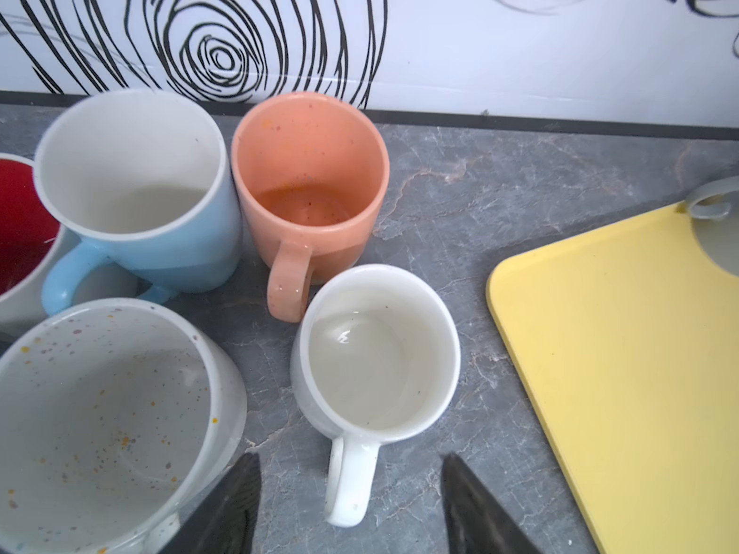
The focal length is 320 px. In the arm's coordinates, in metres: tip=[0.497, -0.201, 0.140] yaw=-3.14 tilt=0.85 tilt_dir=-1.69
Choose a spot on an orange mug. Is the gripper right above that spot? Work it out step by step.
Orange mug: pixel (310, 161)
Spot straight below the gripper: (328, 450)
Offset right in the image ≈ -0.016 m
Offset up in the image ≈ 0.172 m
Image right, in the arm's axes = (cos(yaw), sin(yaw)) = (cos(-3.14), sin(-3.14)) = (-1.000, -0.002)
Image up, in the arm's axes = (-sin(yaw), cos(yaw)) = (0.002, -1.000)
Move = offset right * image right + offset up * image up = -0.016 * (-1.000, -0.002) + 0.172 * (0.002, -1.000) = (0.016, -0.172) m
Goal = tip + move = (0.497, -0.201) + (0.016, -0.172) = (0.513, -0.373) m
Distance to move = sqrt(0.016^2 + (-0.172)^2) = 0.173 m
Lined up (within 0.02 m)? 0.173 >= 0.02, so no
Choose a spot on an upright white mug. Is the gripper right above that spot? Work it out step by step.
Upright white mug: pixel (374, 361)
Spot straight below the gripper: (328, 450)
Offset right in the image ≈ 0.039 m
Offset up in the image ≈ 0.052 m
Image right, in the arm's axes = (cos(yaw), sin(yaw)) = (cos(-3.14), sin(-3.14)) = (-1.000, -0.002)
Image up, in the arm's axes = (-sin(yaw), cos(yaw)) = (0.002, -1.000)
Move = offset right * image right + offset up * image up = 0.039 * (-1.000, -0.002) + 0.052 * (0.002, -1.000) = (-0.039, -0.052) m
Goal = tip + move = (0.497, -0.201) + (-0.039, -0.052) = (0.458, -0.253) m
Distance to move = sqrt((-0.039)^2 + (-0.052)^2) = 0.065 m
Lined up (within 0.02 m)? 0.065 >= 0.02, so no
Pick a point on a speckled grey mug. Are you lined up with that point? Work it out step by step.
Speckled grey mug: pixel (98, 415)
Spot straight below the gripper: (328, 450)
Offset right in the image ≈ -0.133 m
Offset up in the image ≈ 0.016 m
Image right, in the arm's axes = (cos(yaw), sin(yaw)) = (cos(-3.14), sin(-3.14)) = (-1.000, -0.002)
Image up, in the arm's axes = (-sin(yaw), cos(yaw)) = (0.002, -1.000)
Move = offset right * image right + offset up * image up = -0.133 * (-1.000, -0.002) + 0.016 * (0.002, -1.000) = (0.133, -0.016) m
Goal = tip + move = (0.497, -0.201) + (0.133, -0.016) = (0.630, -0.217) m
Distance to move = sqrt(0.133^2 + (-0.016)^2) = 0.134 m
Lined up (within 0.02 m)? 0.134 >= 0.02, so no
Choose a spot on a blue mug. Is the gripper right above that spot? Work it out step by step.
Blue mug: pixel (132, 166)
Spot straight below the gripper: (328, 450)
Offset right in the image ≈ -0.118 m
Offset up in the image ≈ 0.140 m
Image right, in the arm's axes = (cos(yaw), sin(yaw)) = (cos(-3.14), sin(-3.14)) = (-1.000, -0.002)
Image up, in the arm's axes = (-sin(yaw), cos(yaw)) = (0.002, -1.000)
Move = offset right * image right + offset up * image up = -0.118 * (-1.000, -0.002) + 0.140 * (0.002, -1.000) = (0.118, -0.140) m
Goal = tip + move = (0.497, -0.201) + (0.118, -0.140) = (0.615, -0.341) m
Distance to move = sqrt(0.118^2 + (-0.140)^2) = 0.183 m
Lined up (within 0.02 m)? 0.183 >= 0.02, so no
